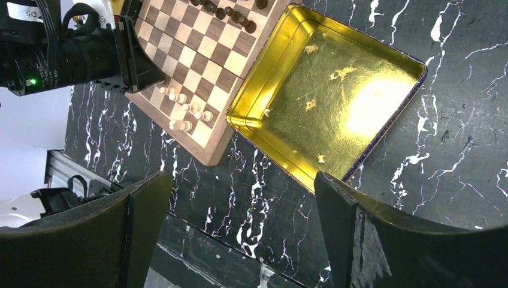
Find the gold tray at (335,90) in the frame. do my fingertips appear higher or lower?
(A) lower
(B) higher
(A) lower
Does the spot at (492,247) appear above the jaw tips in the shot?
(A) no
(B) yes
(A) no
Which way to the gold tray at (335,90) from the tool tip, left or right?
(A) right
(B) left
(A) right
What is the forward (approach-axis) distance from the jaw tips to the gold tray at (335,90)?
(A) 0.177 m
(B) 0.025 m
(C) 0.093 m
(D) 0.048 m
(A) 0.177 m
